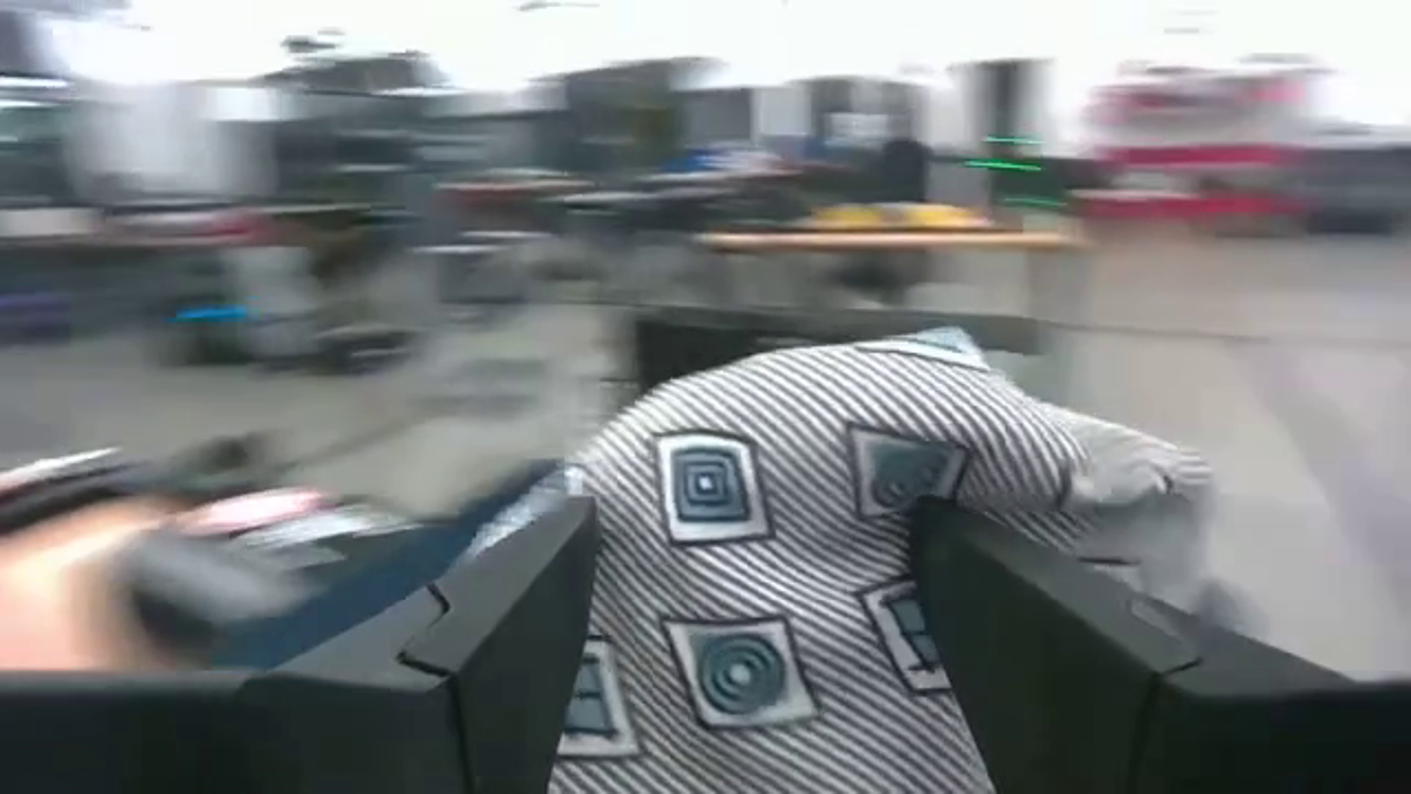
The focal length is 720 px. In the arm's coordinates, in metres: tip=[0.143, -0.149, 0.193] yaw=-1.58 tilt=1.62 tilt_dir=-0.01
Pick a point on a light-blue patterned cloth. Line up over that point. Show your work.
Light-blue patterned cloth: at (772, 576)
Spot straight below the gripper: (769, 522)
Offset right in the image: about 0.000 m
Offset up in the image: about -0.005 m
Image right, in the arm's axes = (cos(yaw), sin(yaw)) = (cos(-1.58), sin(-1.58)) = (-0.009, -1.000)
Image up, in the arm's axes = (-sin(yaw), cos(yaw)) = (1.000, -0.009)
Move = offset right * image right + offset up * image up = 0.000 * (-0.009, -1.000) + (-0.005) * (1.000, -0.009) = (-0.005, 0.000) m
Target = tip + move = (0.143, -0.149) + (-0.005, 0.000) = (0.138, -0.149) m
Distance to move = sqrt((-0.005)^2 + 0.000^2) = 0.005 m
Already lined up (within 0.02 m)? 0.005 < 0.02, so yes
